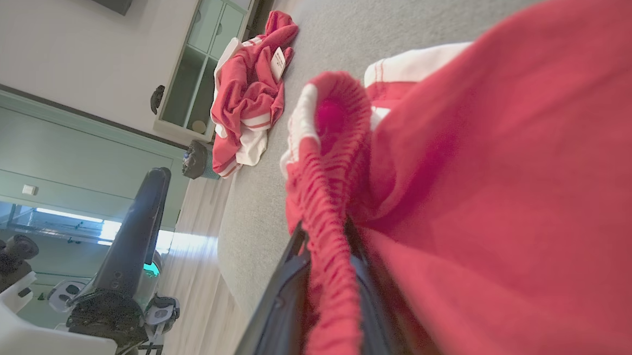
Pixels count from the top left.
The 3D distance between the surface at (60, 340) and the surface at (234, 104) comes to 24.9 cm.
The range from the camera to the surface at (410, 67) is 13.0 cm.
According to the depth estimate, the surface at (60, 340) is 13.8 cm from the camera.
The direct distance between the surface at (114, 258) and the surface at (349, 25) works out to 26.0 cm.
